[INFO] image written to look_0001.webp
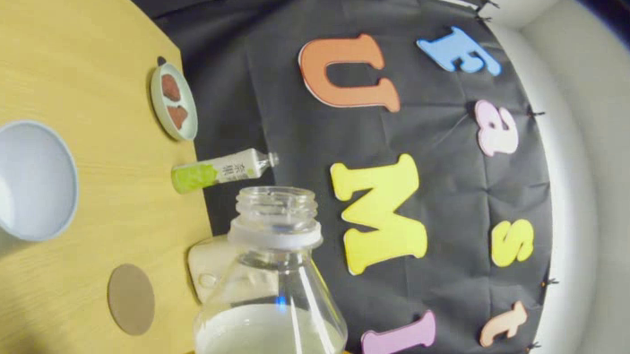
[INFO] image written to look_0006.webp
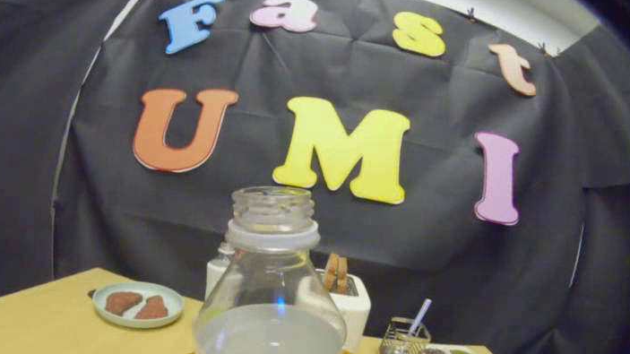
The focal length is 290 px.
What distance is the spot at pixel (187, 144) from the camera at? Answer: approx. 756 millimeters
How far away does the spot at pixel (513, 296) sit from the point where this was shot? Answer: approx. 660 millimeters
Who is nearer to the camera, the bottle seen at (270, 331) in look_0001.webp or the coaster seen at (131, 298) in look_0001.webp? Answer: the bottle
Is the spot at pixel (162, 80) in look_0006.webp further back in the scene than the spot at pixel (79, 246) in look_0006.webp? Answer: yes
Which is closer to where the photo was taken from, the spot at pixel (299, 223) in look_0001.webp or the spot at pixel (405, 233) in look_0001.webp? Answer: the spot at pixel (299, 223) in look_0001.webp
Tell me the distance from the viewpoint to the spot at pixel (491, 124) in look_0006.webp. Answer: approx. 779 millimeters
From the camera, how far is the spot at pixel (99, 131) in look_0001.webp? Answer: approx. 339 millimeters
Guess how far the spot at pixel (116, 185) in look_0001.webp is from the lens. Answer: approx. 363 millimeters
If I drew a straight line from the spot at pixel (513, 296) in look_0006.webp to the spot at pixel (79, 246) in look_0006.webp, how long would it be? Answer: approx. 1396 millimeters
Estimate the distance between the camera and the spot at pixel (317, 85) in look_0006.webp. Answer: approx. 816 millimeters
